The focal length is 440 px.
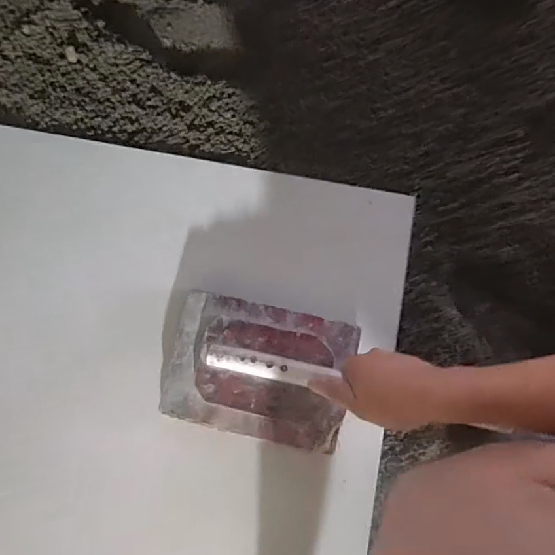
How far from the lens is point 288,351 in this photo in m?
0.51

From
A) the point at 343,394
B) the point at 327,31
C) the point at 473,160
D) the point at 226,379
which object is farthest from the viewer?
the point at 327,31

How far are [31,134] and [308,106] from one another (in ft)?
1.30

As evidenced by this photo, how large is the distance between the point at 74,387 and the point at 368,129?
0.64 meters

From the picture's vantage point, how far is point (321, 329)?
54.2 centimetres

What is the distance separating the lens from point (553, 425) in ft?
1.14

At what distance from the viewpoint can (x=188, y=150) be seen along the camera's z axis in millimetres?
637

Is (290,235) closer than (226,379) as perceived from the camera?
No

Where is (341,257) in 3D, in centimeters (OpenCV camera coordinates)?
(9.0, -2.8, 61.1)

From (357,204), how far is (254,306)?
0.21 m

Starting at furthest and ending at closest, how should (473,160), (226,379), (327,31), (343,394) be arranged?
(327,31)
(473,160)
(226,379)
(343,394)

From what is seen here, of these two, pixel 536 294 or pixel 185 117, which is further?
pixel 185 117

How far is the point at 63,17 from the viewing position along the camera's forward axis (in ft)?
2.18

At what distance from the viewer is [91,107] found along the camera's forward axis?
649 millimetres

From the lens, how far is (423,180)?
0.61m

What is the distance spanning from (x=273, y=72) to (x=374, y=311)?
0.38m

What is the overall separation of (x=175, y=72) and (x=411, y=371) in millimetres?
537

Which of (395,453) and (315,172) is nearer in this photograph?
(395,453)

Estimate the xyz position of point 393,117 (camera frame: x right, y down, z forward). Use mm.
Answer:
(164, -226, 619)

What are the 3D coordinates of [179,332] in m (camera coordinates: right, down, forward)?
(-0.122, 0.068, 0.547)

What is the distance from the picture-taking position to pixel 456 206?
582 millimetres

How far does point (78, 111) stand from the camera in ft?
2.13

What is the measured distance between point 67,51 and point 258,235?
16.05 inches
